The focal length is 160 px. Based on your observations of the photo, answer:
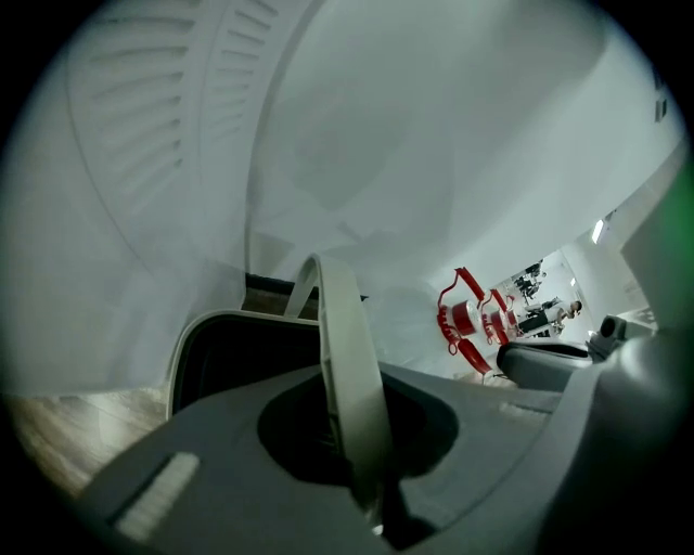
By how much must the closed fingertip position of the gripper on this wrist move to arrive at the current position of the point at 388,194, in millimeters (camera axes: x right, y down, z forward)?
(62, -202, 155)

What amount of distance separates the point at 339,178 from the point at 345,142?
5.7cm

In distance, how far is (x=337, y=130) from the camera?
0.564 ft

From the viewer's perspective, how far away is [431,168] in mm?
218

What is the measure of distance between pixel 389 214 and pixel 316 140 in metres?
0.18

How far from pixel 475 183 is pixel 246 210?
432 millimetres

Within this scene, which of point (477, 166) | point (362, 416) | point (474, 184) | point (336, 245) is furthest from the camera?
point (336, 245)

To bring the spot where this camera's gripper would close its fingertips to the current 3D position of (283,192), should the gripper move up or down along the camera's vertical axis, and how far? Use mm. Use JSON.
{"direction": "up", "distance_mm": 201}

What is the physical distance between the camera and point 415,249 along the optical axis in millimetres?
402

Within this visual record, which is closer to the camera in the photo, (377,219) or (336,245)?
(377,219)

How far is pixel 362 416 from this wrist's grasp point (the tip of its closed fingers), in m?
0.05

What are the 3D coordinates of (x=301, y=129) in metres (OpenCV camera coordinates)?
(-0.062, -0.196, 0.166)

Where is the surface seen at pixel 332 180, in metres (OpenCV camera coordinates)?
(-0.027, -0.158, 0.239)

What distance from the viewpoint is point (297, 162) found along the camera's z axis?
20.7 cm

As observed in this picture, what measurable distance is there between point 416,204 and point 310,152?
0.21m

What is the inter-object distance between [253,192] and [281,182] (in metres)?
0.06

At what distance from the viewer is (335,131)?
0.569 ft

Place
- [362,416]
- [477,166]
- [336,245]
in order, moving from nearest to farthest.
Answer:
[362,416] → [477,166] → [336,245]

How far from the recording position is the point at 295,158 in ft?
0.66

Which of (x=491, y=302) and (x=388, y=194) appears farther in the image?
(x=491, y=302)

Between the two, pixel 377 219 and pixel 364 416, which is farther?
pixel 377 219

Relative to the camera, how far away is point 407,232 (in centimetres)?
34.9

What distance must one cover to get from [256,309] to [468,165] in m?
0.67

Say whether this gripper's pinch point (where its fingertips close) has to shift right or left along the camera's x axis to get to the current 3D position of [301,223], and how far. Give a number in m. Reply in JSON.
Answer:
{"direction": "left", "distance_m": 0.103}

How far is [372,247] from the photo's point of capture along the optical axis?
39.2 cm

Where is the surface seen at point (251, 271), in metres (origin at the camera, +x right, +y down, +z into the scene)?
(-0.294, -0.021, 0.450)

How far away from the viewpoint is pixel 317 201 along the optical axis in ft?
0.89
